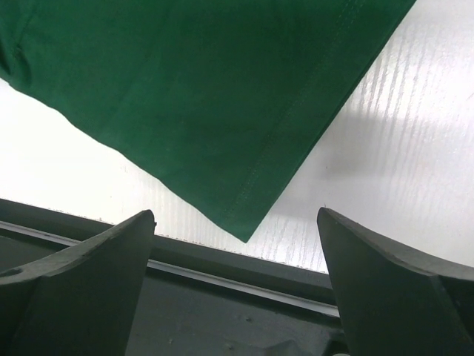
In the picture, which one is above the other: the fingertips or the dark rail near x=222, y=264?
the fingertips
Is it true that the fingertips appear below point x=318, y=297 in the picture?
no
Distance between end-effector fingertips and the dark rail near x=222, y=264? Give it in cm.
7.0 cm
